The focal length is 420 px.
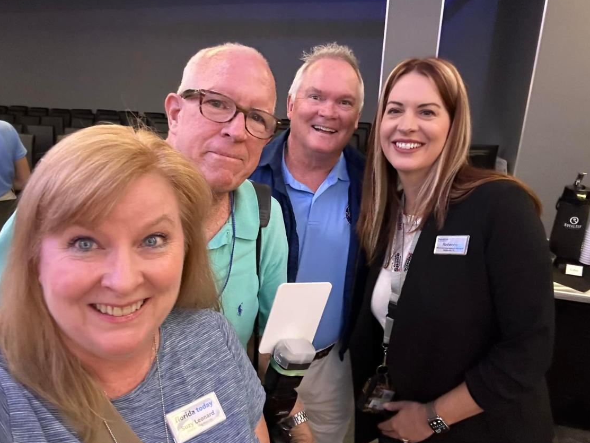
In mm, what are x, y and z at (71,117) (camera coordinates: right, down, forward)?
(-3631, -1685, 6811)

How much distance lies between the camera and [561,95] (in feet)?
12.9

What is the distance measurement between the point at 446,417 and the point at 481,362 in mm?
220

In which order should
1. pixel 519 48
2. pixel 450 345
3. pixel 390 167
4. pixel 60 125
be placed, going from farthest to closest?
pixel 60 125
pixel 519 48
pixel 390 167
pixel 450 345

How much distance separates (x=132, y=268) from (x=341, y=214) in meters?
1.10

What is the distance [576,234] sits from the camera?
90.3 inches

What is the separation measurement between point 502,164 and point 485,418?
269 centimetres

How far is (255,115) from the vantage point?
1.08m

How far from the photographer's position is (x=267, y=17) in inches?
292

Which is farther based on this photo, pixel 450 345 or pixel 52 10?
pixel 52 10

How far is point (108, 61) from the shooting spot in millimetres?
8152

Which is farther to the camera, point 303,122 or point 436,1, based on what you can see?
point 436,1

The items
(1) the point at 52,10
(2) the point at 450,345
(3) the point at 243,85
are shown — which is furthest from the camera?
(1) the point at 52,10

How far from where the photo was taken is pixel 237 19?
756cm

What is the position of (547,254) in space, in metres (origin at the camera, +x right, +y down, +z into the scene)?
(0.72, 0.10, 1.22)

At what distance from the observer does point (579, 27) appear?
3785 millimetres

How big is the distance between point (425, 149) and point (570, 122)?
3.38 m

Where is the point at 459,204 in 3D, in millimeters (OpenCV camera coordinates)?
(506, -52, 1317)

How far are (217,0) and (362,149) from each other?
192 inches

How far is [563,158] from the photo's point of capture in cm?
403

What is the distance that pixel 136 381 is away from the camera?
29.8 inches

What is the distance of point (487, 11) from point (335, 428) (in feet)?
22.2
